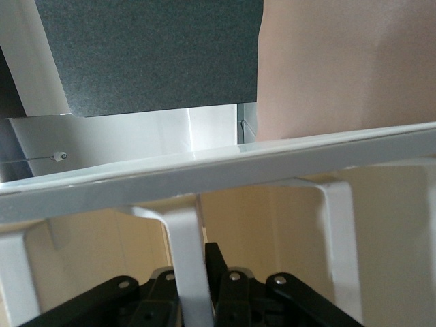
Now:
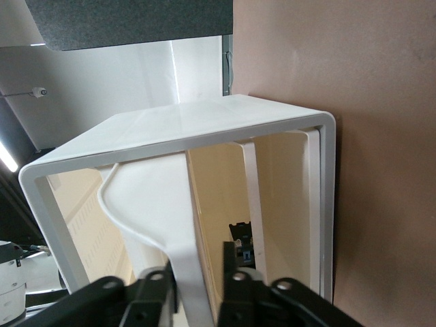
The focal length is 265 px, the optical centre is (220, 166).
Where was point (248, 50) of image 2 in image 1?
[281, 87]
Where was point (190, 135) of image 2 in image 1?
[210, 160]
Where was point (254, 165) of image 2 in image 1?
[350, 232]
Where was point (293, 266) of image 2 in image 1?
out of view
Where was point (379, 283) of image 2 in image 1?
out of view
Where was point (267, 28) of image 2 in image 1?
[312, 46]
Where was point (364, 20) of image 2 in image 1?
out of view
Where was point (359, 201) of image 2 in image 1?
out of view
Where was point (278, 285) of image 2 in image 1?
on the gripper
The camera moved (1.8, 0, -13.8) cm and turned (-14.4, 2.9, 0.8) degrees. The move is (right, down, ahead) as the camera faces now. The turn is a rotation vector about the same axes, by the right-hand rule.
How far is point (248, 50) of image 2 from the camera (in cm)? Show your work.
In image 1: (281, 87)
Lens distortion: small
Corrected for the turn = (281, 87) rotated by (14.4, -2.9, -0.8) degrees = (272, 7)
Disparity in y = 7 - 50 = -43 px
Pixels from centre = 7 - 166 = -159 px
Depth = (focal length * move down - pixels from centre * move ahead) / disparity = (265 * 0 - (-159) * (-13.8)) / (-43) = (0 - 2194.2) / (-43) = -2194.2 / (-43) = 51.0 cm
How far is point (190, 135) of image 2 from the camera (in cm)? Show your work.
In image 1: (210, 160)
Lens distortion: small
Corrected for the turn = (210, 160) rotated by (14.4, -2.9, -0.8) degrees = (195, 92)
Disparity in y = 92 - 135 = -43 px
Pixels from centre = 92 - 166 = -74 px
Depth = (focal length * move down - pixels from centre * move ahead) / disparity = (265 * 0 - (-74) * (-13.8)) / (-43) = (0 - 1021.2) / (-43) = -1021.2 / (-43) = 23.7 cm
